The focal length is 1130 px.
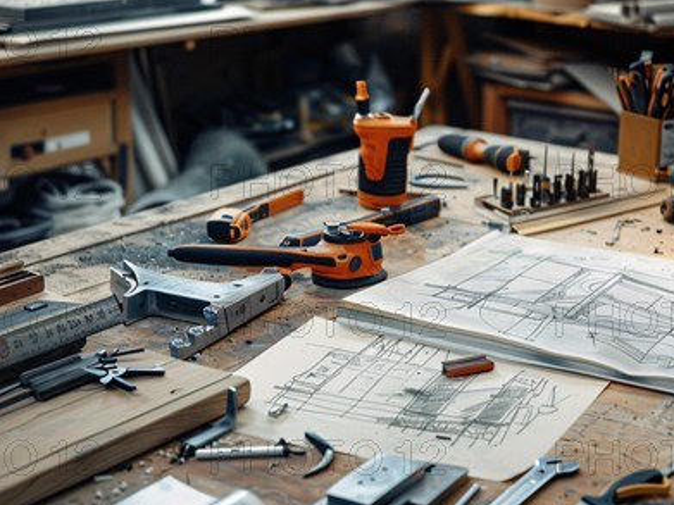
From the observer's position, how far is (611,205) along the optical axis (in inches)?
77.7

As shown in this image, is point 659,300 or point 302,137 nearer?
point 659,300

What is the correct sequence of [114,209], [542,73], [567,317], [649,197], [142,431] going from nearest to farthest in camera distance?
[142,431], [567,317], [649,197], [114,209], [542,73]

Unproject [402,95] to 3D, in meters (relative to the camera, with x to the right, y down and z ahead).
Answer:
(0.28, -0.66, 4.75)

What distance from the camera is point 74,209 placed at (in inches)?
125

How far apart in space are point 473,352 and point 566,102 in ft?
8.30

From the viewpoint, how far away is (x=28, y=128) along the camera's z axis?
3.07 m

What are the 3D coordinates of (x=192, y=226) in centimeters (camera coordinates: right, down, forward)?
(-24, -4, 191)

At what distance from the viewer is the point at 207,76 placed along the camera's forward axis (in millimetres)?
4348

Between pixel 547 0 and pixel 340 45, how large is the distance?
3.16ft

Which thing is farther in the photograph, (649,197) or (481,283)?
(649,197)

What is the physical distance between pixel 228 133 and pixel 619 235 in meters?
2.17

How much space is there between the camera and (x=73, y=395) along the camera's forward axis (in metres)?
1.26

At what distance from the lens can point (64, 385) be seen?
1268 millimetres

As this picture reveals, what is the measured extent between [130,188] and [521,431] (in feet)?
7.83

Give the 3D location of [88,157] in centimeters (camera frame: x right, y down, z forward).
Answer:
(-72, -27, 328)

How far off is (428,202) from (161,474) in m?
0.88

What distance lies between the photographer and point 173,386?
127cm

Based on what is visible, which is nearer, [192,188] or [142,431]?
[142,431]

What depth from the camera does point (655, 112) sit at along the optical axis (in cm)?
209

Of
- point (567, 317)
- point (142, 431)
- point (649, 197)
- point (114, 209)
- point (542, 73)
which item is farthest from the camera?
point (542, 73)

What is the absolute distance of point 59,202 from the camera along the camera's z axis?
3.18 m

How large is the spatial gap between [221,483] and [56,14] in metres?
2.15
